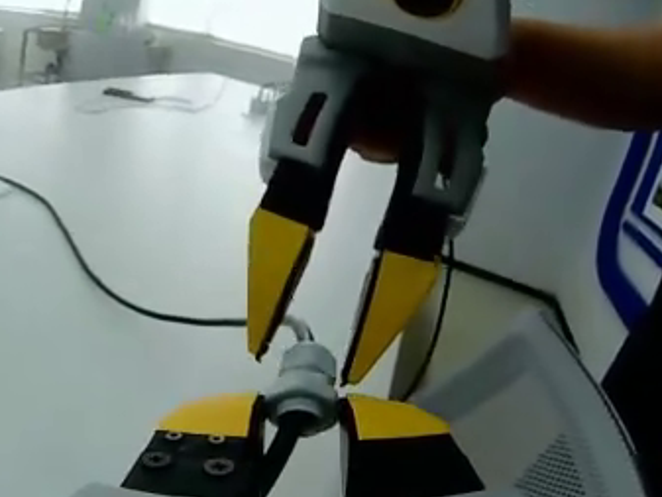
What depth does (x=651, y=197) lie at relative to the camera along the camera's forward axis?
60.31 inches

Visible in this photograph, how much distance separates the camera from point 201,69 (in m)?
2.570

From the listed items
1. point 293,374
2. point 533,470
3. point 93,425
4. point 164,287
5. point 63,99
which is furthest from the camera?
point 63,99

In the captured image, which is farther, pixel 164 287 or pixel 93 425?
pixel 164 287

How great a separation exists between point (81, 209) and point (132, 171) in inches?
7.15

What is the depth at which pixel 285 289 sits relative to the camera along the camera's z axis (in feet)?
0.464

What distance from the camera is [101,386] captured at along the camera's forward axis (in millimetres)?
290

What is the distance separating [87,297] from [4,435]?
7.28 inches

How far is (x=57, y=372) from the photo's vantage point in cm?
28.1

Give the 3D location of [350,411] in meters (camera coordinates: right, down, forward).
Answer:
(0.006, 0.045, 0.108)

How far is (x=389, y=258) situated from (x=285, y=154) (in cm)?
5.6

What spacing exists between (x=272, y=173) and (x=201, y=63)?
2.832 metres

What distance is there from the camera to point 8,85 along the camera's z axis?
2.607 meters

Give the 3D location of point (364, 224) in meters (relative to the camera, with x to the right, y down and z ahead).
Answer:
(0.061, -0.043, 0.755)

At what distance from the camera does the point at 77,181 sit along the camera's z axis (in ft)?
1.881

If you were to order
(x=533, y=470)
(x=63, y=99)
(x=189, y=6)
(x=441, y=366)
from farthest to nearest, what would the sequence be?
(x=189, y=6) → (x=441, y=366) → (x=63, y=99) → (x=533, y=470)

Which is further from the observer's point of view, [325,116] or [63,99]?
[63,99]

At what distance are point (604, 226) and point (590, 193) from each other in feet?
1.212

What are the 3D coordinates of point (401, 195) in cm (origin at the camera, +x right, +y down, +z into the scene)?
(2.7, -2.0, 15.5)

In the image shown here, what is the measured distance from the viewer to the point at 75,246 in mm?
432

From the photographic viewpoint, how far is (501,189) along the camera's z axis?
233.0 centimetres

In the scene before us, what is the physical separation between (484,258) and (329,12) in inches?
100.92

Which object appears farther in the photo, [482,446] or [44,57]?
[44,57]
